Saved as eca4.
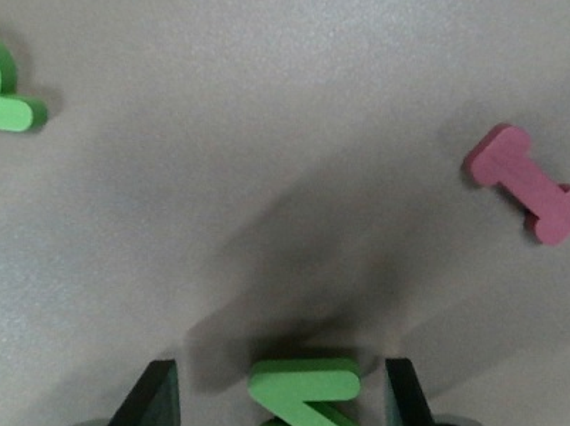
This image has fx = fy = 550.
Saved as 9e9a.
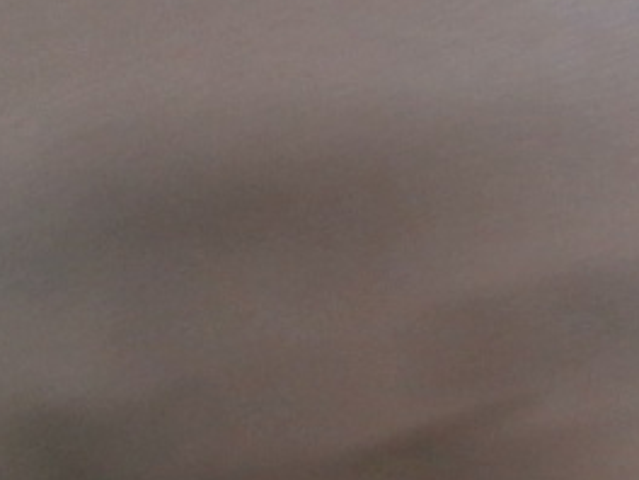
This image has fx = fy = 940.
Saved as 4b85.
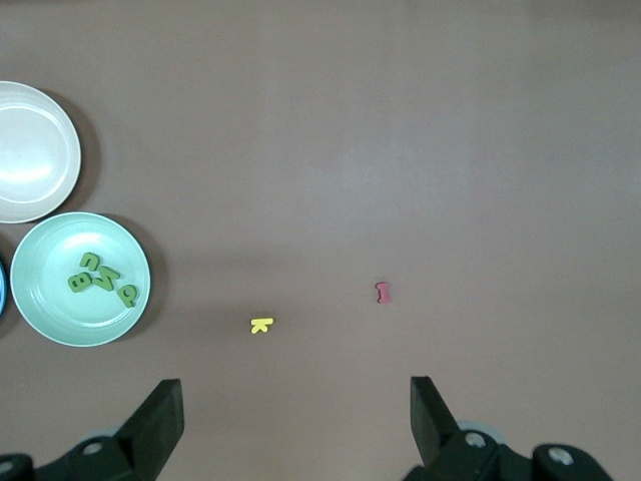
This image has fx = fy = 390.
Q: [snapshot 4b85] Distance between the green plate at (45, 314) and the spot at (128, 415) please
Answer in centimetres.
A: 20.0 cm
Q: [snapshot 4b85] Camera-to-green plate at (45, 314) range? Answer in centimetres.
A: 57.4 cm
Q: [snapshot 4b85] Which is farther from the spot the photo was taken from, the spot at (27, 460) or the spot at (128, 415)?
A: the spot at (128, 415)
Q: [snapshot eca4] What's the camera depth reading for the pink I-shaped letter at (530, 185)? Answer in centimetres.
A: 13.7 cm
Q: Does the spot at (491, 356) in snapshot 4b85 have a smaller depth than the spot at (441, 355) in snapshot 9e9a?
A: no
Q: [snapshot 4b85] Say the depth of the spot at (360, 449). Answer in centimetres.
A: 62.8 cm
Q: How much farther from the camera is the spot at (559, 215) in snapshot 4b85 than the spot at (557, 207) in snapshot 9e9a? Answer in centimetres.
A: 39.5 cm
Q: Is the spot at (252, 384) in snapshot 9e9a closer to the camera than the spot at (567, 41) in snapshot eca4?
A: no
